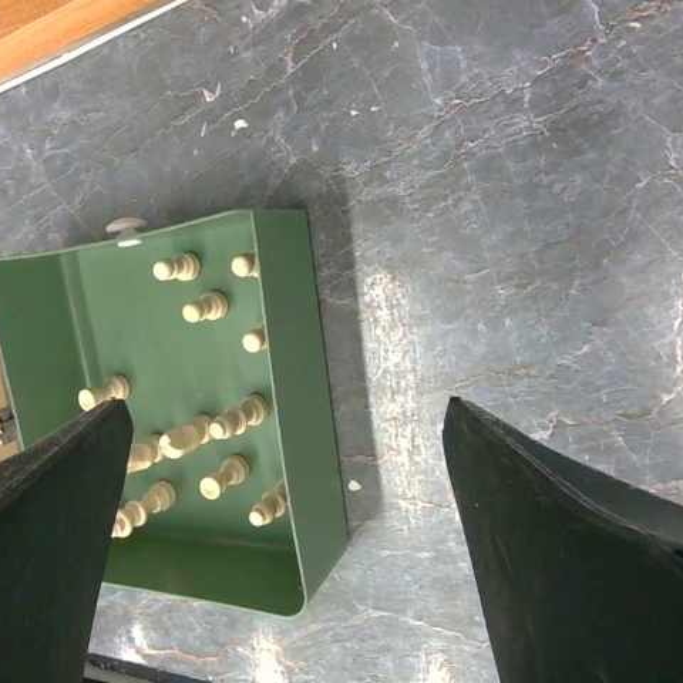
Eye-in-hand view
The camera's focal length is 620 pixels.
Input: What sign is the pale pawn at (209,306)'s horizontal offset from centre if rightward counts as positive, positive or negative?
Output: Negative
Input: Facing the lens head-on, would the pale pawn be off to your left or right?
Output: Right
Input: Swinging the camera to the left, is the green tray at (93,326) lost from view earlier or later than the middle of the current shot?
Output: Later
